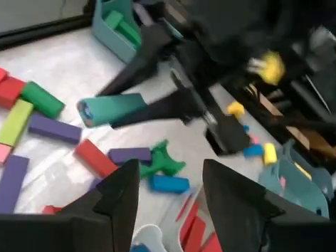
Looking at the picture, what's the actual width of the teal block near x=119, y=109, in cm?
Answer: 2.3 centimeters
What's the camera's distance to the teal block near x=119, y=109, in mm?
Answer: 207 millimeters
